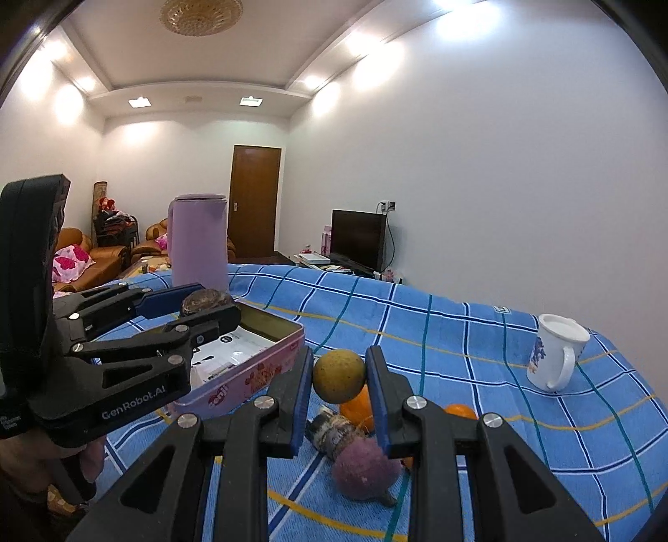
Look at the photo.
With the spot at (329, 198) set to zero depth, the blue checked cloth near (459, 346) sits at -2.39 m.
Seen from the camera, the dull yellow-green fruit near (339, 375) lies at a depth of 0.11 m.
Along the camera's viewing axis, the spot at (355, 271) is 2.15 m out.
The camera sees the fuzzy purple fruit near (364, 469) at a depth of 0.14 m.
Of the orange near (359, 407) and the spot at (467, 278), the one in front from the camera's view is the orange near (359, 407).
